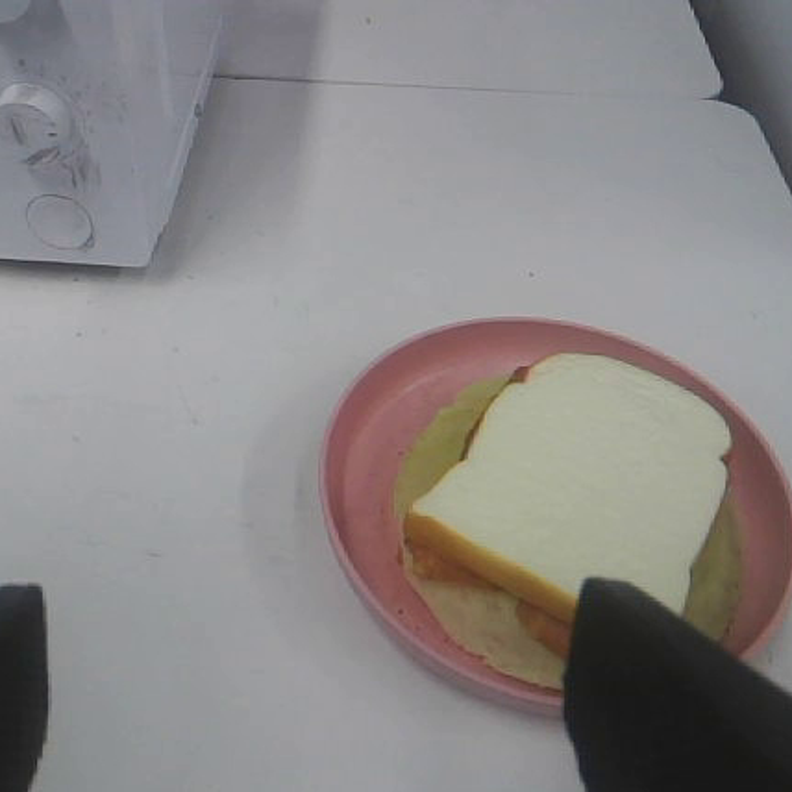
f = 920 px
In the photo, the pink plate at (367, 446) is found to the right of the gripper.
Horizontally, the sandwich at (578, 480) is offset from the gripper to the right.
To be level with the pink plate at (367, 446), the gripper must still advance 0.31 metres.
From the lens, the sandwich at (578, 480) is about 0.38 metres away.
